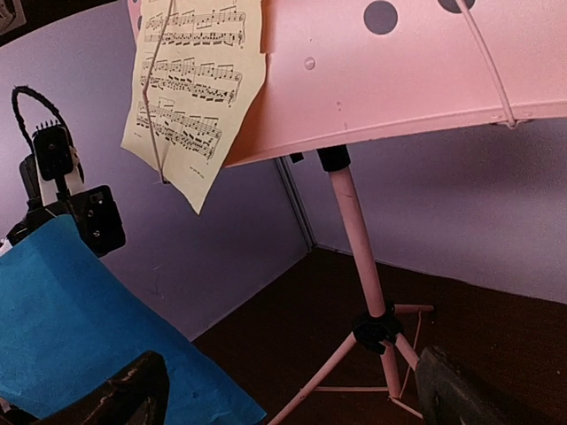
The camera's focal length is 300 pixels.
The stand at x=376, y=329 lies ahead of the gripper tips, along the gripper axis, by 6.3 inches.
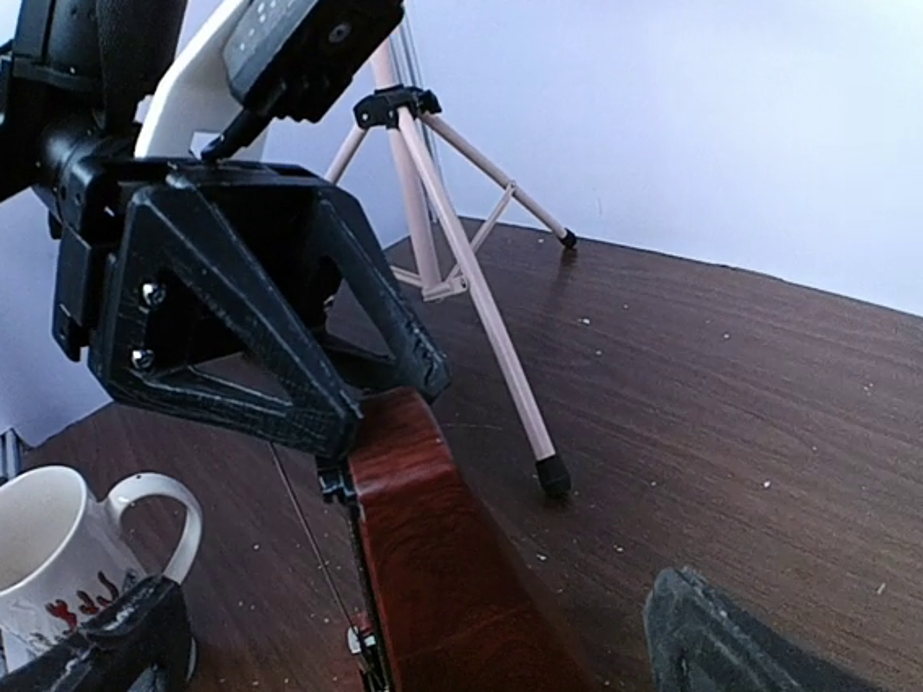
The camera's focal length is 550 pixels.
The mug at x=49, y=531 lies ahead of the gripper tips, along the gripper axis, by 4.7 inches.
